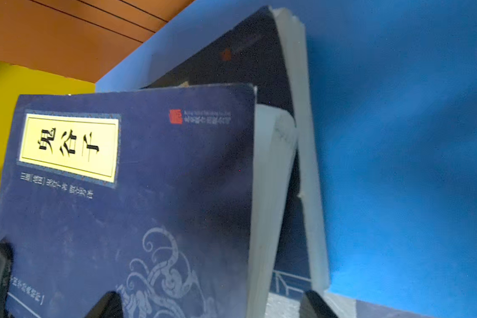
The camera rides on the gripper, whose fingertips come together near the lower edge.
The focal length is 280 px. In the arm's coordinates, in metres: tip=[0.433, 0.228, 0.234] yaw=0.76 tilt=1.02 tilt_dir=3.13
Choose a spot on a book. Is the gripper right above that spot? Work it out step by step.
Book: at (144, 186)
Where the gripper would land: (223, 300)
Error right in the picture ≈ -0.036 m
Error up in the picture ≈ 0.038 m
Picture right, in the arm's axes = (cos(yaw), sin(yaw)) = (cos(0.76), sin(0.76)) = (0.725, 0.689)
Picture up, in the arm's axes = (-sin(yaw), cos(yaw)) = (-0.689, 0.725)
Move = error right * picture right + error up * picture up = -0.036 * (0.725, 0.689) + 0.038 * (-0.689, 0.725) = (-0.052, 0.003) m
Target = tip + move = (0.433, 0.228) + (-0.052, 0.003) = (0.381, 0.231) m
Distance to move = sqrt((-0.052)^2 + 0.003^2) = 0.052 m
Lined up (within 0.02 m)? 0.052 >= 0.02, so no
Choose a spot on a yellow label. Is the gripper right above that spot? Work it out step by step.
Yellow label: at (65, 144)
Where the gripper would land: (223, 300)
Error right in the picture ≈ -0.094 m
Error up in the picture ≈ 0.061 m
Picture right, in the arm's axes = (cos(yaw), sin(yaw)) = (cos(0.76), sin(0.76)) = (0.725, 0.689)
Picture up, in the arm's axes = (-sin(yaw), cos(yaw)) = (-0.689, 0.725)
Move = error right * picture right + error up * picture up = -0.094 * (0.725, 0.689) + 0.061 * (-0.689, 0.725) = (-0.110, -0.021) m
Target = tip + move = (0.433, 0.228) + (-0.110, -0.021) = (0.323, 0.207) m
Distance to move = sqrt((-0.110)^2 + (-0.021)^2) = 0.112 m
Lined up (within 0.02 m)? 0.112 >= 0.02, so no
